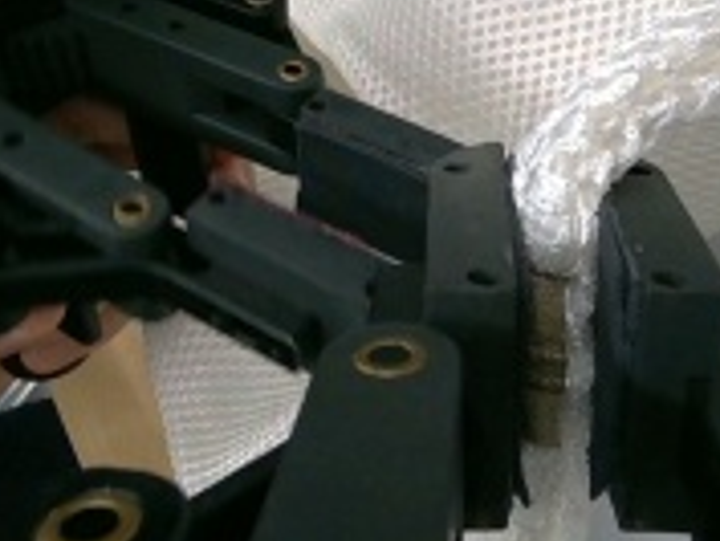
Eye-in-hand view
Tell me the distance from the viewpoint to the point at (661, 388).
7.6 centimetres or so.

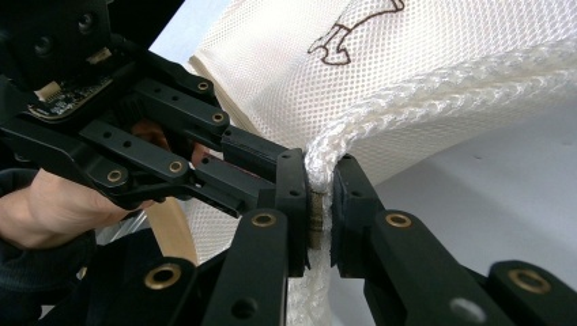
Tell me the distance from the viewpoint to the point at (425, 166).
17.0 centimetres or so.

